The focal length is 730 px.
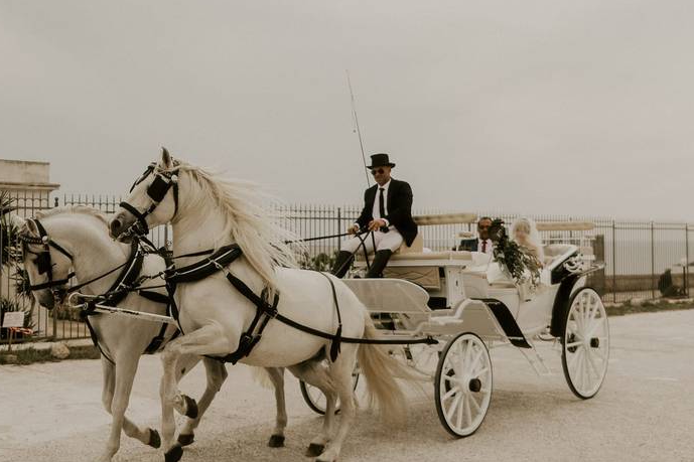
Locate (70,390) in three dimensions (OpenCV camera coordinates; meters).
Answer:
(-3.17, 1.82, 8.27)

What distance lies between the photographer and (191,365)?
188 inches

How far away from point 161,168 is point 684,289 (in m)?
23.7

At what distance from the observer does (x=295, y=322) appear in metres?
5.05

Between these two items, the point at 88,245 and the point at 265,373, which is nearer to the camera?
the point at 88,245

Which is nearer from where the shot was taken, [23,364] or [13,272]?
[23,364]

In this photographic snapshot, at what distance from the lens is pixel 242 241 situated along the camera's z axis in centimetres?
481

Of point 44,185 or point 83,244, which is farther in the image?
point 44,185

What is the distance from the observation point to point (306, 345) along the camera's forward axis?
5.19m

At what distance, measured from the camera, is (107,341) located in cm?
503

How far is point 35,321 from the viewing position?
13837mm

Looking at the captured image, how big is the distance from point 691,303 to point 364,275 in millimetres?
18073

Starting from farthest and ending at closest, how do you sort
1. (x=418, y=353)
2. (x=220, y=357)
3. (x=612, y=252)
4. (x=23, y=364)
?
(x=612, y=252) → (x=23, y=364) → (x=418, y=353) → (x=220, y=357)

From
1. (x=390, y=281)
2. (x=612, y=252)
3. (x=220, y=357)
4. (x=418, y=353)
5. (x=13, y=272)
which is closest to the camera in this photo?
(x=220, y=357)

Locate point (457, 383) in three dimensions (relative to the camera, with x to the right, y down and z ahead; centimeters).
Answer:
(90, 125, 608)

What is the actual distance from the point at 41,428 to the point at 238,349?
269cm

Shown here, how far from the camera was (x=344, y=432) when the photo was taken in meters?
5.25

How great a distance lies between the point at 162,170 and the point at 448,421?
3.01 metres

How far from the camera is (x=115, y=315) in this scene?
501 cm

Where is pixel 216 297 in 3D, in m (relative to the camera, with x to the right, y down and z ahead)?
(-0.83, 0.42, 4.62)

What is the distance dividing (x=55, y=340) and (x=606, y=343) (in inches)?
359

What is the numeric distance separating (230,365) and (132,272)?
18.5 feet

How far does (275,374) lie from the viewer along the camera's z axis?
5944mm
